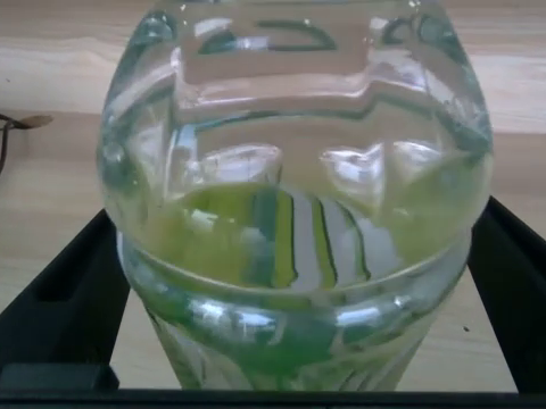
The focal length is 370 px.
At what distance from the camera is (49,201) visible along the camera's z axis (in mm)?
359

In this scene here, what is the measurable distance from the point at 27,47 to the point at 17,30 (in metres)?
0.022

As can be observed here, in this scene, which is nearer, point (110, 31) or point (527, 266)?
point (527, 266)

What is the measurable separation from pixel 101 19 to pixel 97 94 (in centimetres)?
10.4

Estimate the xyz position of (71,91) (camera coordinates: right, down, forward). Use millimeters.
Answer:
(-290, -163, 531)

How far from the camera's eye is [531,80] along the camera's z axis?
39.6 centimetres

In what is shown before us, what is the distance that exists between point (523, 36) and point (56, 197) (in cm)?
49.6

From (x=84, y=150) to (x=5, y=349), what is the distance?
0.430m

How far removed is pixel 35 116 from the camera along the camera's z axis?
1.766 feet

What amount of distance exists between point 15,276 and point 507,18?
0.500 meters

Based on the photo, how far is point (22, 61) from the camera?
519mm

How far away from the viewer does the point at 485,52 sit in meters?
0.389

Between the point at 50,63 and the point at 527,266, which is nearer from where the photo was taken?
the point at 527,266

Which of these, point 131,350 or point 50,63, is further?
point 50,63

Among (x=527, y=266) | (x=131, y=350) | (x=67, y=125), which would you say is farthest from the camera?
(x=67, y=125)

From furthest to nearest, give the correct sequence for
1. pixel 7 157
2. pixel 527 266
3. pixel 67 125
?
pixel 67 125
pixel 7 157
pixel 527 266

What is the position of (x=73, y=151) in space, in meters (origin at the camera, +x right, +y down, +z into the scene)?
(-0.238, -0.063, 0.442)

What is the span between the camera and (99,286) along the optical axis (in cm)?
8.5

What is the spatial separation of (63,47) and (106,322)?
53.2 centimetres

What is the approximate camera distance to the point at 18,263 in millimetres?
292

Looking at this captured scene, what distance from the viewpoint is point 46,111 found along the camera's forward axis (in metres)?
0.553

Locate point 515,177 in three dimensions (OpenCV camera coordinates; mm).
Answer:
(236, -26, 360)

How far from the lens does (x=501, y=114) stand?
42.3 centimetres
